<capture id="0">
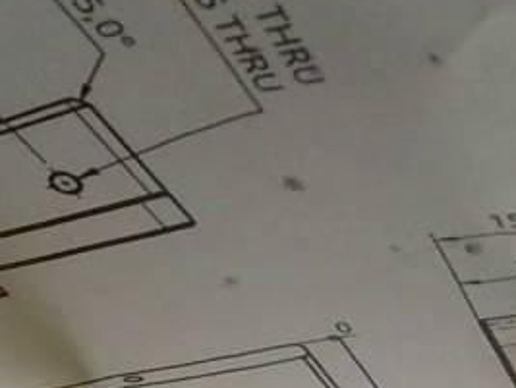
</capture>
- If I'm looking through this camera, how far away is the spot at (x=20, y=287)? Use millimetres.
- Approx. 81mm
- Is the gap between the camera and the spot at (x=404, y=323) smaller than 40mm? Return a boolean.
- False
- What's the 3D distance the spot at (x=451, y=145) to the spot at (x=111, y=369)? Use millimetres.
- Approx. 50mm
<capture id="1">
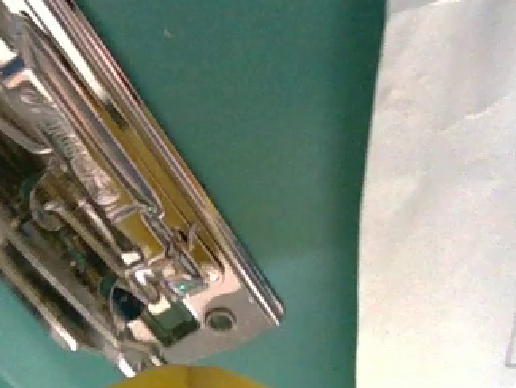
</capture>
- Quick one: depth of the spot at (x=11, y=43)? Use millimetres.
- Approx. 86mm
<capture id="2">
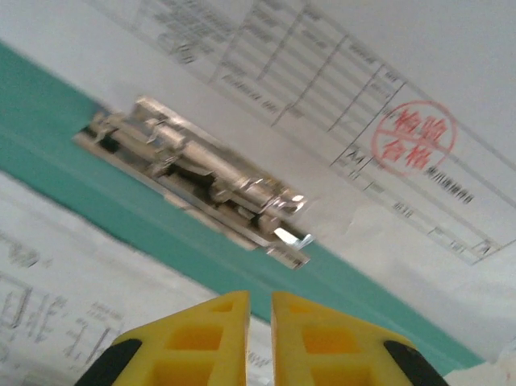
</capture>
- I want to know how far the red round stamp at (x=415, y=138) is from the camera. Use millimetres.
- Approx. 103mm
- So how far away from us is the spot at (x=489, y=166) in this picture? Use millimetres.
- Approx. 103mm
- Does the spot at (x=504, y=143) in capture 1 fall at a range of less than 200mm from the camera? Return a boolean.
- True
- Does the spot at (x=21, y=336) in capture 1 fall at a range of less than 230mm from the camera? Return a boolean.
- True
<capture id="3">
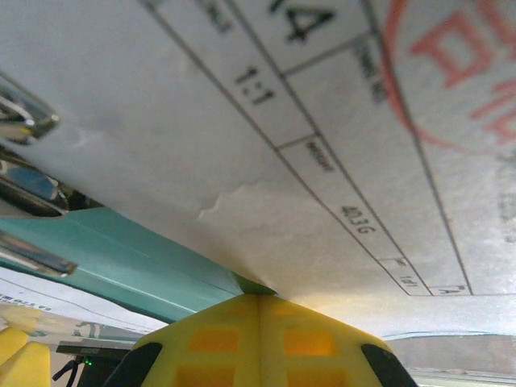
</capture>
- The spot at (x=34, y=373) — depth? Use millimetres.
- Approx. 207mm
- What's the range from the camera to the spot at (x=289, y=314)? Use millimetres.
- Approx. 76mm
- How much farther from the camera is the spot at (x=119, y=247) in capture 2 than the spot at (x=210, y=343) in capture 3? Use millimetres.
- 80mm
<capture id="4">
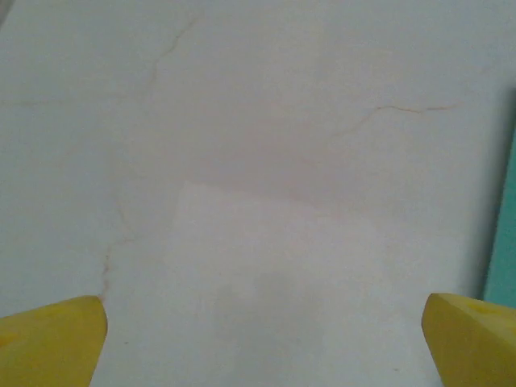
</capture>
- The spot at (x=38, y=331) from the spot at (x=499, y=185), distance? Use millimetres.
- Approx. 324mm
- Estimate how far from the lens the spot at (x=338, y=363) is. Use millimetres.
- Approx. 237mm
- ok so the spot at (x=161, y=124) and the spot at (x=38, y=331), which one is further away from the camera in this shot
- The spot at (x=161, y=124)
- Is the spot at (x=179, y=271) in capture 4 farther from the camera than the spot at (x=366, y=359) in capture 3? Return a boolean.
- True
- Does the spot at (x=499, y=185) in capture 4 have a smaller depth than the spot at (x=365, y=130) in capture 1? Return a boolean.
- False
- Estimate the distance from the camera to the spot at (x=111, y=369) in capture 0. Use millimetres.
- Approx. 91mm
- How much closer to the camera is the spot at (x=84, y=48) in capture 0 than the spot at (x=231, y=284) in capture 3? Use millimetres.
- 32mm
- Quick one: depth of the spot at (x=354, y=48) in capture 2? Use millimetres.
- Approx. 93mm
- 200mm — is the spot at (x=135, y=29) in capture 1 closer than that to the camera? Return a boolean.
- True
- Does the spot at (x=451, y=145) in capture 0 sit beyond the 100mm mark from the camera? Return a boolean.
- False
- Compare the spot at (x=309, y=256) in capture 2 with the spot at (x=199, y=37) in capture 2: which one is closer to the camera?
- The spot at (x=199, y=37) in capture 2
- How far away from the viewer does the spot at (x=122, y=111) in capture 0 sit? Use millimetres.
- Approx. 62mm
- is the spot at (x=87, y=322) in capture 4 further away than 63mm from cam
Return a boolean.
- True
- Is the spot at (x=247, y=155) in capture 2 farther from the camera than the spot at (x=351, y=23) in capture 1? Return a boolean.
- True
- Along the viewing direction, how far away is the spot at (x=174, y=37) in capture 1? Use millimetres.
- Approx. 90mm
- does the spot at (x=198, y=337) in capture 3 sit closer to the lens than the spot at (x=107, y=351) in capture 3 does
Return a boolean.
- True
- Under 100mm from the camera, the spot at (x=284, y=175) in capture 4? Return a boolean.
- False
